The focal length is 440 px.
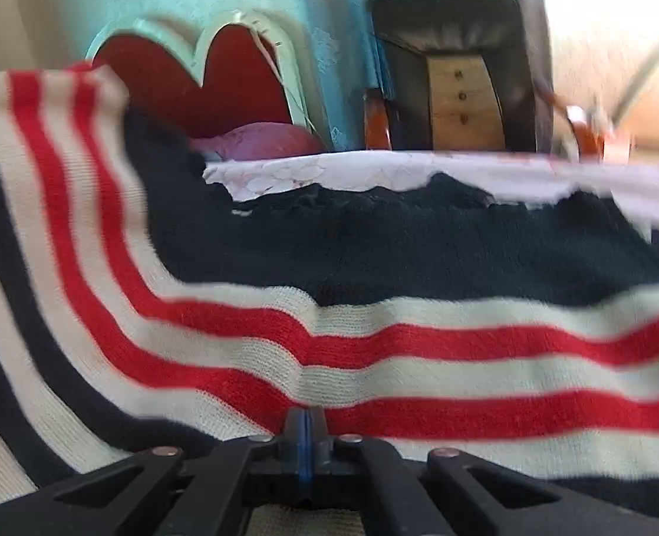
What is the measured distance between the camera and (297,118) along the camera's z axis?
1.668 meters

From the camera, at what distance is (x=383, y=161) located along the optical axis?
15.74 inches

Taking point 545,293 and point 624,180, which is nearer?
point 545,293

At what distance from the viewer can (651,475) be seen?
0.122m

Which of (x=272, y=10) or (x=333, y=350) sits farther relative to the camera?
(x=272, y=10)

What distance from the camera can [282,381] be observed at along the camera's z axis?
18.5 cm

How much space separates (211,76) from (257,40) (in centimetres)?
25.3

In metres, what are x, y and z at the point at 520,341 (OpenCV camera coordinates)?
(0.088, 0.032, 0.187)

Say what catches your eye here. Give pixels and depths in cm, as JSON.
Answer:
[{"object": "knitted sweater", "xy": [377, 342], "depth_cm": 19.9}, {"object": "dark armchair", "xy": [460, 77], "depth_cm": 118.6}]

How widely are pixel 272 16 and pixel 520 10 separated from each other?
0.899 metres

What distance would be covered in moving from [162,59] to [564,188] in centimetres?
179.5

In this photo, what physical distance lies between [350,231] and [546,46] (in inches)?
51.25

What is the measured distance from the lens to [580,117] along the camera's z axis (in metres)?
0.976

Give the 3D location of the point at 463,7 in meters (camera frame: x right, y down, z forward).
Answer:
(0.409, -0.800, 1.124)

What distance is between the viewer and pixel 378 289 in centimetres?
24.1

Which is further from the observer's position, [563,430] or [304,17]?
[304,17]

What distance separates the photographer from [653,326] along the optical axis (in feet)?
0.573

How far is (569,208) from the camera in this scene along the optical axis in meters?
0.267
